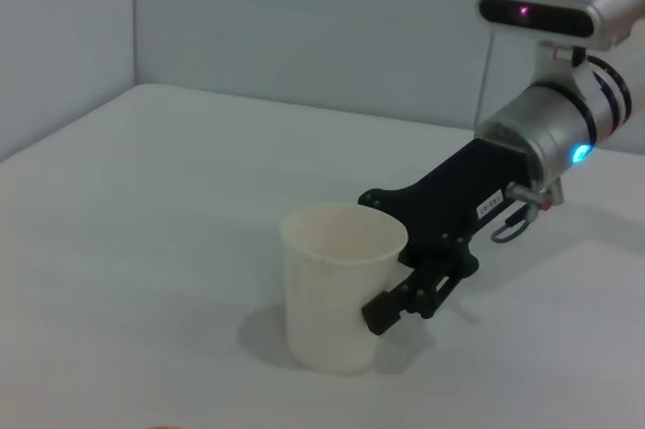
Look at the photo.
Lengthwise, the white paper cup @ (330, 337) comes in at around 100 millimeters.
